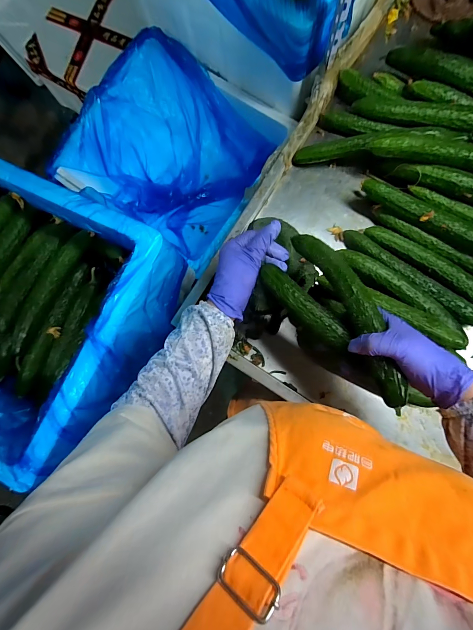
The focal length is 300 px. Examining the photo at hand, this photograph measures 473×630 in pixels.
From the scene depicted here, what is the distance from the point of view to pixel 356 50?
1.745 feet

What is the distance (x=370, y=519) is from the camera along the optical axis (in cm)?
18.4

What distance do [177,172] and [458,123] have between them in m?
0.63

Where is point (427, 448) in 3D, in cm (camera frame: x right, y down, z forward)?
(31.1, 21.8, 48.6)

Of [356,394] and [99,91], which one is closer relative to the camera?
[356,394]

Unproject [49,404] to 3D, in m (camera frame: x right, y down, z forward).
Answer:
(-0.241, 0.116, 0.386)

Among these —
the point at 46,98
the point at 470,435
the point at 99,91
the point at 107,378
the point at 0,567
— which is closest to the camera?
the point at 0,567

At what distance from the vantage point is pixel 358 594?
157 millimetres

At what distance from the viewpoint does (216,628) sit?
0.451ft

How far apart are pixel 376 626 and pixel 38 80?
196.3 cm

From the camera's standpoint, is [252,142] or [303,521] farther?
[252,142]

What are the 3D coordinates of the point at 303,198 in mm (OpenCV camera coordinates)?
(121, -212, 543)

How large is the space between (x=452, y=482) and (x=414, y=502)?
47mm

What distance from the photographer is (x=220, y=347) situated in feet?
1.29

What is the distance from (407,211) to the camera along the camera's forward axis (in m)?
0.48

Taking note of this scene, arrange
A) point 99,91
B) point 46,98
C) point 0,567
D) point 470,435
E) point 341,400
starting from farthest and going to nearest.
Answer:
point 46,98
point 99,91
point 341,400
point 470,435
point 0,567

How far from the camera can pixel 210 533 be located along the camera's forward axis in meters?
0.17

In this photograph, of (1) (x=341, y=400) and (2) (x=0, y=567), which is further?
(1) (x=341, y=400)

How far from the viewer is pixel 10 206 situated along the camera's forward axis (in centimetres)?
49.6

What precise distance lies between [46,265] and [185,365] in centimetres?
31.8

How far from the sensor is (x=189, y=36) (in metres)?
0.62

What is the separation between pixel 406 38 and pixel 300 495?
0.79 meters

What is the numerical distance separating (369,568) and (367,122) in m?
0.61
